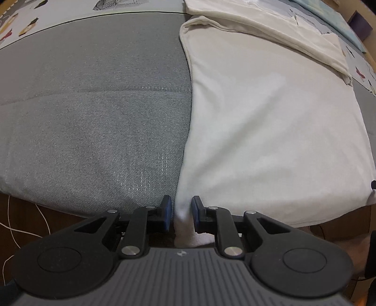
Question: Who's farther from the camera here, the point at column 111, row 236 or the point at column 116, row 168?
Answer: the point at column 116, row 168

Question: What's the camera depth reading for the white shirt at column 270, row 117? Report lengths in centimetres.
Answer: around 20.7 centimetres

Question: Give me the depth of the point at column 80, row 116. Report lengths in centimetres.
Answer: around 18.3 centimetres

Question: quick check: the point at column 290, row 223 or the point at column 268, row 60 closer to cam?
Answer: the point at column 290, row 223

